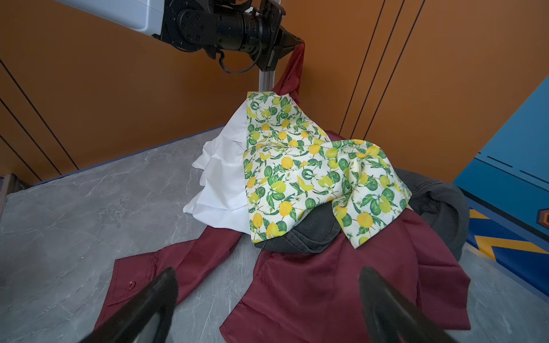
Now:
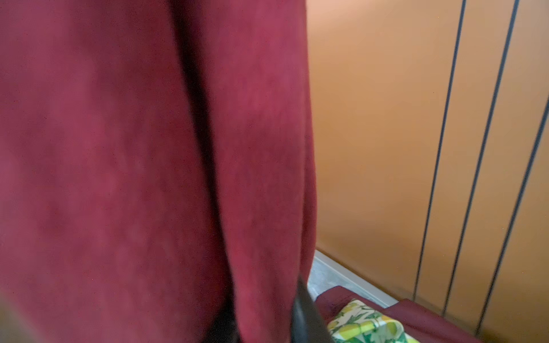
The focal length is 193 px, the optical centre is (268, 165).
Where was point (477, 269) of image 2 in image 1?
[364, 126]
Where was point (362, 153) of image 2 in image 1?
[329, 56]
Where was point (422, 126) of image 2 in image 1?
[362, 41]
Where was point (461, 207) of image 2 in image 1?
[366, 92]
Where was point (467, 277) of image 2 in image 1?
[359, 130]
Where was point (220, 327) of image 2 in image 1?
moved
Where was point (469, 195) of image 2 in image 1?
[370, 85]
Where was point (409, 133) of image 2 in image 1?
[355, 45]
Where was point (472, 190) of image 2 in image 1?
[372, 82]
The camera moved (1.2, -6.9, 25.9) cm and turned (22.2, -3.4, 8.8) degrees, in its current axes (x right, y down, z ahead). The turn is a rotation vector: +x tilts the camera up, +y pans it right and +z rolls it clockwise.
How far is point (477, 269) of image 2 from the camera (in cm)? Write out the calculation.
In image 1: (364, 126)
Lens distortion: small, but non-square pixels can throw off triangulation
Estimated depth ≈ 25.2 cm
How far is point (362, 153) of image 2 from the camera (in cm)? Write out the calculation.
In image 1: (329, 56)
Lens distortion: small, but non-square pixels can throw off triangulation
Estimated depth ≈ 33.2 cm
